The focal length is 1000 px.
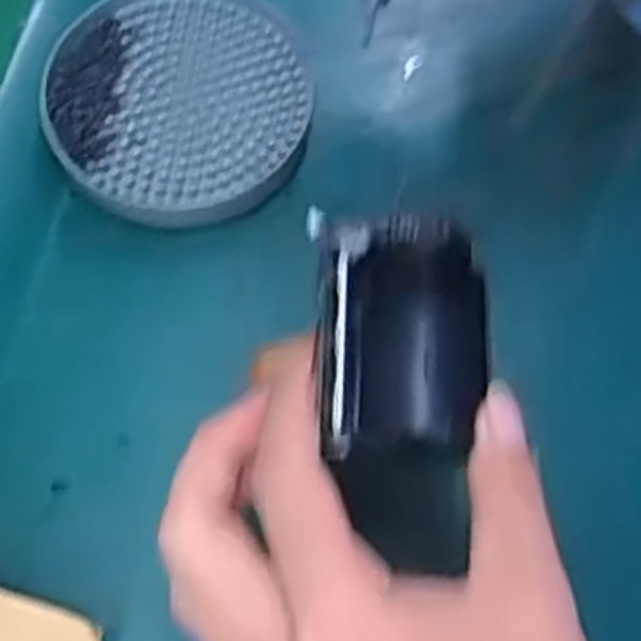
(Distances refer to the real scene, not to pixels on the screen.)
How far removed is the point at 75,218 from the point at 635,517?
284 millimetres

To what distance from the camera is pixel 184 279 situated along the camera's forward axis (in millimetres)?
415

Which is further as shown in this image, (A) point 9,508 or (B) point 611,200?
(B) point 611,200

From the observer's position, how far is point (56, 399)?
39.3cm

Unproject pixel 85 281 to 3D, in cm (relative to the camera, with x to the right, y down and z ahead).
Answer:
(-9.6, -1.6, 41.0)

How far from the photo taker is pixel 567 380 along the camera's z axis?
49.4cm

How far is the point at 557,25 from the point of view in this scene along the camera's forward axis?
0.465 m

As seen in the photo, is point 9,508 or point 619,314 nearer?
point 9,508

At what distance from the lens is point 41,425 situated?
0.389m

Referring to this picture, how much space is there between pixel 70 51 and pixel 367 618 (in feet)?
0.941

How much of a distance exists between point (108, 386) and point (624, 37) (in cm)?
28.7

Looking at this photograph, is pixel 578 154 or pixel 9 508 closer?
pixel 9 508

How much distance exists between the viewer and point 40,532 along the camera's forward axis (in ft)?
1.235

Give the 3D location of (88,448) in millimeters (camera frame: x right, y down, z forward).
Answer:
(-89, 49, 389)

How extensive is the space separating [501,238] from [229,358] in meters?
0.167

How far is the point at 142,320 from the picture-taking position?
0.408 meters

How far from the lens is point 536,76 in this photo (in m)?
0.476

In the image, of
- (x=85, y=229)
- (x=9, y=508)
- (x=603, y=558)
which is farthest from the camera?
(x=603, y=558)

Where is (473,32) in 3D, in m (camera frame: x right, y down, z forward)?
(0.073, -0.137, 0.465)

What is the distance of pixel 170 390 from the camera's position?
1.312ft

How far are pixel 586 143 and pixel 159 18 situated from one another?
0.215m

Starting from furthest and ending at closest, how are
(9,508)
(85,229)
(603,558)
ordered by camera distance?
(603,558), (85,229), (9,508)

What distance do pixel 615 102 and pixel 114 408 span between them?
27.7 centimetres
